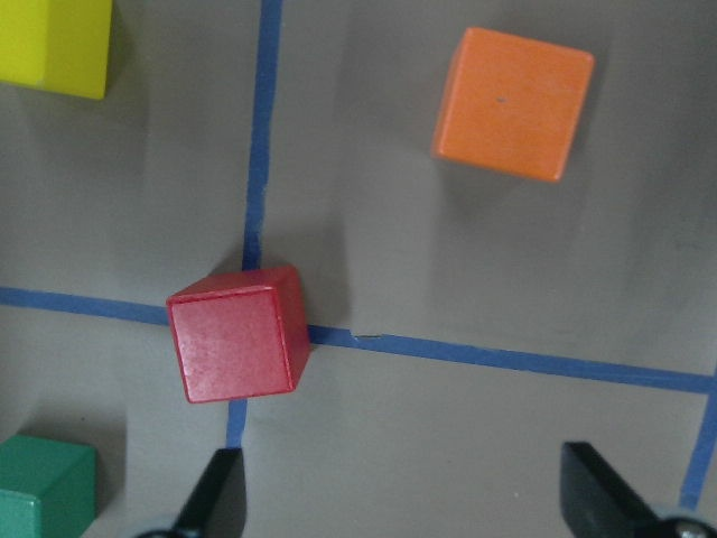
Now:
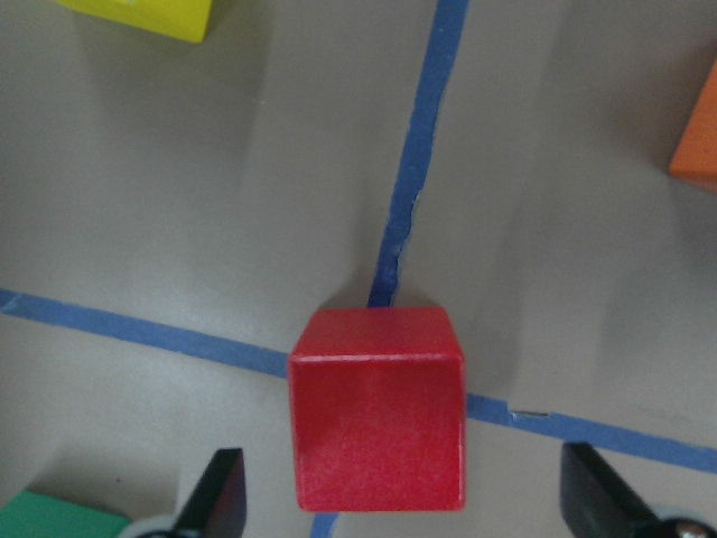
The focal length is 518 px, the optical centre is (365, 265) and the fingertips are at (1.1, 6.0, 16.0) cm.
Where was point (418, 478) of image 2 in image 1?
[262, 373]
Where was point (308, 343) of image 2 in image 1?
[184, 292]
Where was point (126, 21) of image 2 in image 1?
[51, 90]
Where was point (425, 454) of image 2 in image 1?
[264, 356]
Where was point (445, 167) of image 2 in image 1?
[280, 167]
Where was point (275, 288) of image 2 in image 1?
[175, 264]
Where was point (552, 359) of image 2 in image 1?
[376, 295]
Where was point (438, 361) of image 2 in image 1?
[264, 291]
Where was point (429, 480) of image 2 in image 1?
[269, 373]
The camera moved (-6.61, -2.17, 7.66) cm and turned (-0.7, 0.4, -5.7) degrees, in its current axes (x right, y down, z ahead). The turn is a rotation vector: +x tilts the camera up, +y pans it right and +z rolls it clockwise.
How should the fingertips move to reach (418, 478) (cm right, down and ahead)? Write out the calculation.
In image 1: (262, 373)
Lens distortion: small
Corrected for the turn = (262, 373) rotated by (0.7, -0.4, 5.7) degrees = (249, 356)
Disparity in x = 249 − 418 = -169 px
Pixels from centre = 249 − 365 = -116 px
Depth = (focal length × move right − pixels from centre × move ahead) / disparity = (518 × (-6.61) − (-116) × 7.66) / (-169) = (-3423.98 − (-888.56)) / (-169) = -2535.42 / (-169) = 15.0 cm
Right of the camera = (x − centre x) × depth / focal length = (418 − 365) × 15.0 / 518 = 1.5 cm
Down from the camera = (y − centre y) × depth / focal length = (478 − 265) × 15.0 / 518 = 6.2 cm
From the fingertips = (right, down, depth) − fingertips = (1.5, 6.2, 15.0) − (1.1, 6.0, 16.0) = (0.4, 0.2, -1.0) cm
Between the fingers? yes
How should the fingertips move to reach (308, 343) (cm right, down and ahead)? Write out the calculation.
In image 1: (184, 292)
Lens distortion: small
Corrected for the turn = (184, 292) rotated by (0.7, -0.4, 5.7) degrees = (179, 267)
Disparity in x = 179 − 308 = -129 px
Pixels from centre = 179 − 365 = -186 px
Depth = (focal length × move right − pixels from centre × move ahead) / disparity = (518 × (-6.61) − (-186) × 7.66) / (-129) = (-3423.98 − (-1424.76)) / (-129) = -1999.22 / (-129) = 15.5 cm
Right of the camera = (x − centre x) × depth / focal length = (308 − 365) × 15.5 / 518 = -1.7 cm
Down from the camera = (y − centre y) × depth / focal length = (343 − 265) × 15.5 / 518 = 2.3 cm
From the fingertips = (right, down, depth) − fingertips = (-1.7, 2.3, 15.5) − (1.1, 6.0, 16.0) = (-2.8, -3.7, -0.5) cm
Between the fingers? no
